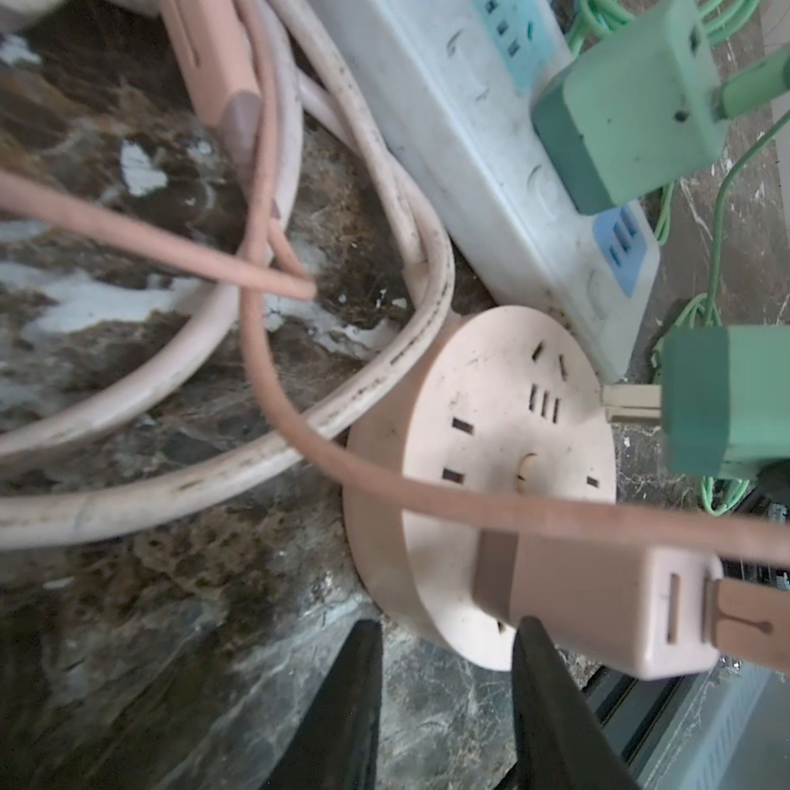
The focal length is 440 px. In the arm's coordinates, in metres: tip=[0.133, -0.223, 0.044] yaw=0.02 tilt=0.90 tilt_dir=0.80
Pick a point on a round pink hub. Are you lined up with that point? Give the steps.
Round pink hub: at (407, 438)
Going straight down, the gripper lands at: (347, 605)
Error right in the image: about -0.001 m
Error up in the image: about 0.042 m
Image right, in the arm's axes = (cos(yaw), sin(yaw)) = (cos(0.02), sin(0.02)) = (1.000, 0.020)
Image up, in the arm's axes = (-sin(yaw), cos(yaw)) = (-0.020, 1.000)
Move = error right * image right + error up * image up = -0.001 * (1.000, 0.020) + 0.042 * (-0.020, 1.000) = (-0.002, 0.042) m
New position = tip + move = (0.133, -0.223) + (-0.002, 0.042) = (0.131, -0.181) m
Length of the move = sqrt((-0.002)^2 + 0.042^2) = 0.042 m
Lined up (within 0.02 m)? 0.042 >= 0.02, so no
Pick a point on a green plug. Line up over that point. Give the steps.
Green plug: at (789, 397)
Going straight down, the gripper lands at: (347, 605)
Error right in the image: about 0.049 m
Error up in the image: about 0.049 m
Image right, in the arm's axes = (cos(yaw), sin(yaw)) = (cos(0.02), sin(0.02)) = (1.000, 0.020)
Image up, in the arm's axes = (-sin(yaw), cos(yaw)) = (-0.020, 1.000)
Move = error right * image right + error up * image up = 0.049 * (1.000, 0.020) + 0.049 * (-0.020, 1.000) = (0.048, 0.050) m
New position = tip + move = (0.133, -0.223) + (0.048, 0.050) = (0.181, -0.173) m
Length of the move = sqrt(0.048^2 + 0.050^2) = 0.069 m
Lined up already (within 0.02 m)? 0.069 >= 0.02, so no
